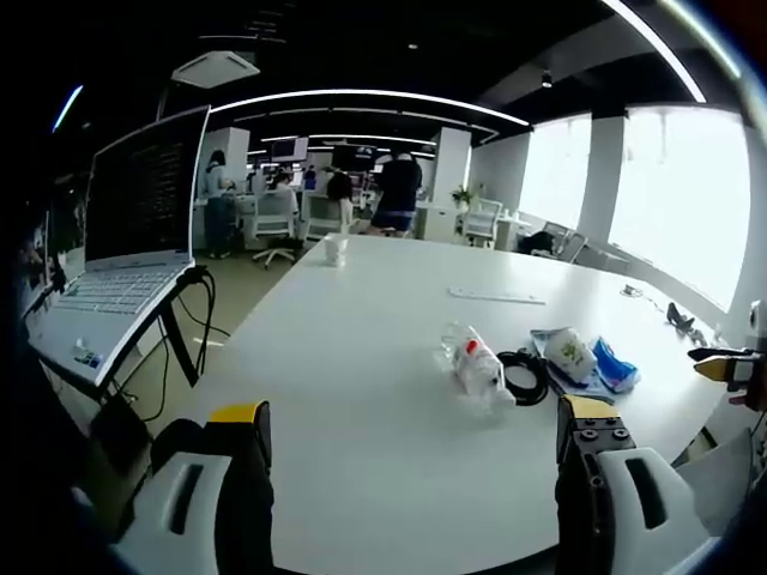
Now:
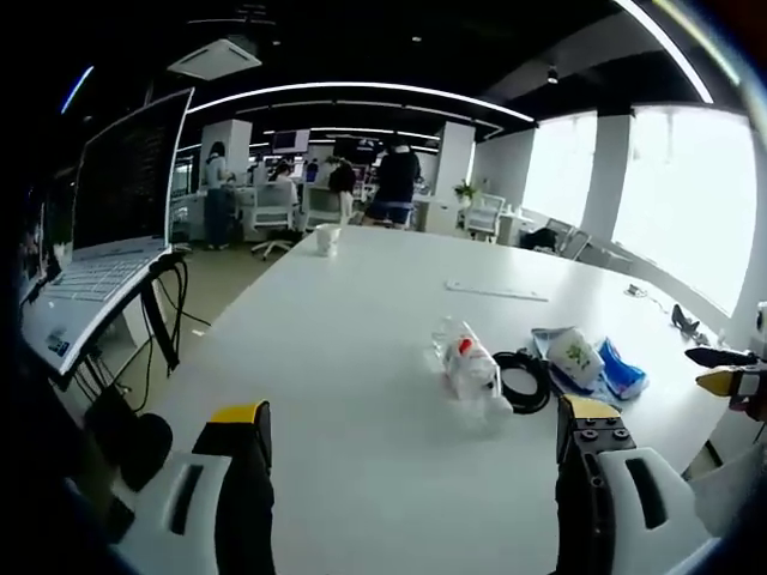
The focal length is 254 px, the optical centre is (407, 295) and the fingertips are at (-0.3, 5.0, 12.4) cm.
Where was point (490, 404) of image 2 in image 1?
[495, 396]
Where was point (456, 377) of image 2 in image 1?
[464, 374]
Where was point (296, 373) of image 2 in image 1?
[315, 377]
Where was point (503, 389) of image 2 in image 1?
[507, 384]
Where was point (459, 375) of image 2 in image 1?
[467, 372]
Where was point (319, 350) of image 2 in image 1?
[336, 355]
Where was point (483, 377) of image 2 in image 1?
[488, 374]
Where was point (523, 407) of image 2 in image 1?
[524, 400]
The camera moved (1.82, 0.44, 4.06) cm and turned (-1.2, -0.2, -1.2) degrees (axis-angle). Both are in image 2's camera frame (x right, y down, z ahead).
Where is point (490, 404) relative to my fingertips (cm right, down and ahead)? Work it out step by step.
Match in image 1: (495, 396)
Lens distortion: too large to triangulate
Estimated depth ~ 26.0 cm
Right of the camera ~ 9.5 cm
Down from the camera ~ 12.4 cm
From the fingertips = (right, down, depth) - fingertips = (9.5, 12.4, 26.0) - (-0.3, 5.0, 12.4) = (9.8, 7.4, 13.6) cm
Would the fingertips close on that exact spot? no
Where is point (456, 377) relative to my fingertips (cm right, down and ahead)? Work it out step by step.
Match in image 1: (464, 374)
Lens distortion: small
Corrected for the turn = (464, 374) rotated by (1.2, 0.2, 1.2) degrees = (463, 369)
Parallax in y = 369 - 377 = -8 px, too small to triangulate
Estimated depth ~ 29.2 cm
Right of the camera ~ 5.9 cm
Down from the camera ~ 9.9 cm
From the fingertips = (right, down, depth) - fingertips = (5.9, 9.9, 29.2) - (-0.3, 5.0, 12.4) = (6.2, 4.9, 16.8) cm
Would the fingertips close on that exact spot? no
